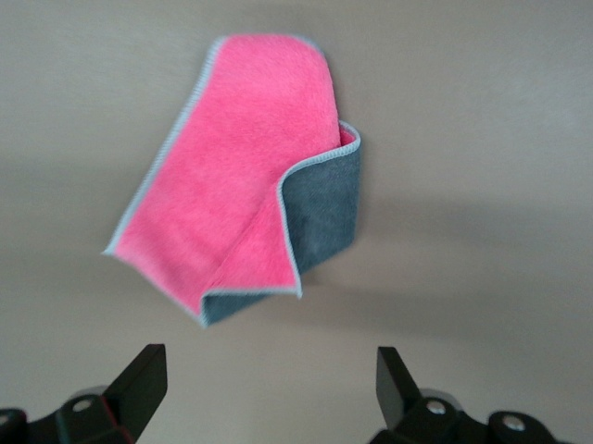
Ignore everything else; how wide is the towel? Tell me briefly.
=> 159 mm or so.
What is the longest measurement of the towel? Tell me briefly.
=> Maybe 229 mm.
